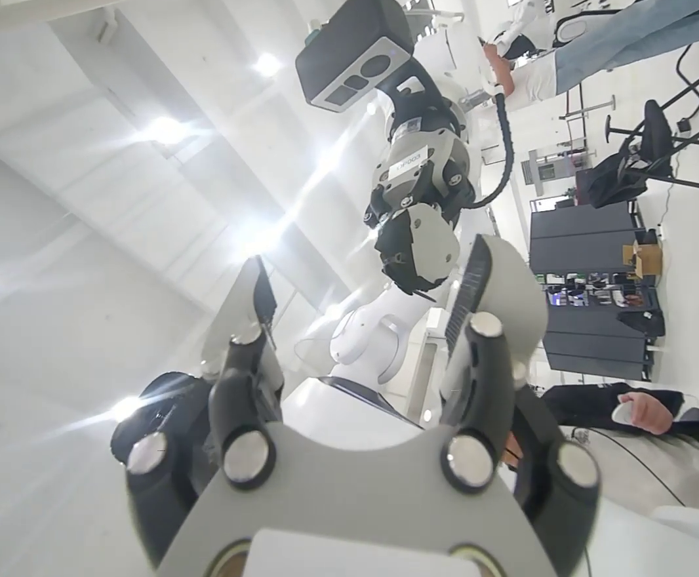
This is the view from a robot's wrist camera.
- The spot at [259, 161] vs the spot at [60, 126]: how much deeper into the scene is the first in cm?
= 119
- How far from the camera would you say the spot at [178, 72] is in cm?
= 375
- Say how far the spot at [60, 126] is from the spot at [128, 79]. Give it in cm.
= 101
- distance from camera to the spot at [73, 432] in cm?
= 378
- Work out how far the spot at [232, 249] is from the camera's viewpoint. Give it in cm.
= 456
- Is the spot at [128, 79] less than 190 cm from the camera? Write 1 for yes and 0 for no.
= 0
- Find the depth of the spot at [46, 419]. Give it in cm.
= 364
